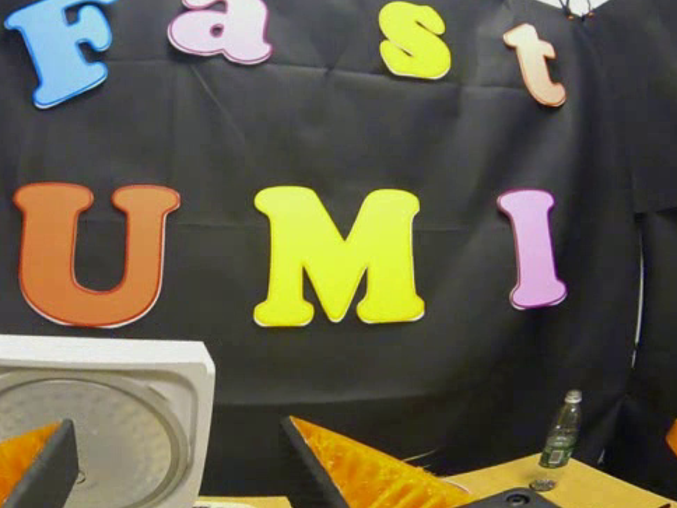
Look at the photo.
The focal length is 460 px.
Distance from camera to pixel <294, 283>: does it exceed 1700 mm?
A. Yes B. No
B
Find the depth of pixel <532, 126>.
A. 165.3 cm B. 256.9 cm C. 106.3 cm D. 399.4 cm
C
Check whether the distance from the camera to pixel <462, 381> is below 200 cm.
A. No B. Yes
B
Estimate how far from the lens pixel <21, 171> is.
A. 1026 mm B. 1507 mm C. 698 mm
C
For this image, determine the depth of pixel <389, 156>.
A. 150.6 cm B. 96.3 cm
B
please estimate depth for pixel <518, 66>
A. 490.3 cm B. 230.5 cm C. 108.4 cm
C
